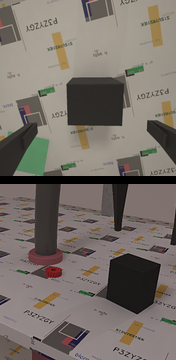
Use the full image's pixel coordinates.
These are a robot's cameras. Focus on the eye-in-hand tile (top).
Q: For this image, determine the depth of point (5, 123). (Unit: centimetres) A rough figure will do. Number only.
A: 27
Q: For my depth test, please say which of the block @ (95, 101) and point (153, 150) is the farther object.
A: point (153, 150)
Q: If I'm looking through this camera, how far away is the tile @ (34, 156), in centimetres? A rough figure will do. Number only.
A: 28
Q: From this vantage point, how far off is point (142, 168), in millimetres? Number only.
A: 288
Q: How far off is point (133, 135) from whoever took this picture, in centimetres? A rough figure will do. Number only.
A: 27
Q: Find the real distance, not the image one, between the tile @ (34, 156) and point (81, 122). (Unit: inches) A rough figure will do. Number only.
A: 7
